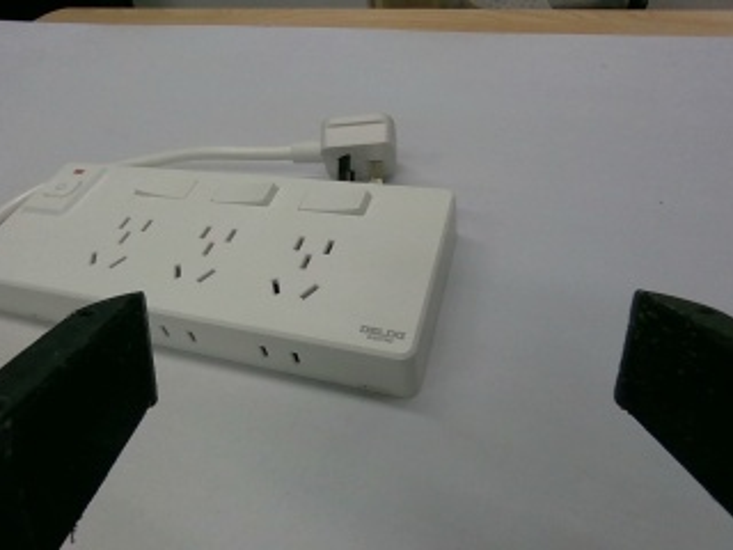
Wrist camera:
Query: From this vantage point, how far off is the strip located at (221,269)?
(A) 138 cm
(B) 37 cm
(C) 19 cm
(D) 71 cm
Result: C
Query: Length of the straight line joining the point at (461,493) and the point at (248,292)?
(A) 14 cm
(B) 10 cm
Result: B
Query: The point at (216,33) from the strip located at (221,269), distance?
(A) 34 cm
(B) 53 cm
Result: A
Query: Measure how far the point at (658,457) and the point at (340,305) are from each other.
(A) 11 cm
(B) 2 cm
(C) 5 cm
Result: A
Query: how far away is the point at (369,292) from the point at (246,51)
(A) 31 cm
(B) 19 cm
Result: A
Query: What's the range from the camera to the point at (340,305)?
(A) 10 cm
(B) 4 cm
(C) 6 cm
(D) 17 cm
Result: D
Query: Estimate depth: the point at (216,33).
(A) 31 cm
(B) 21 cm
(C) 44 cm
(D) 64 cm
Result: C
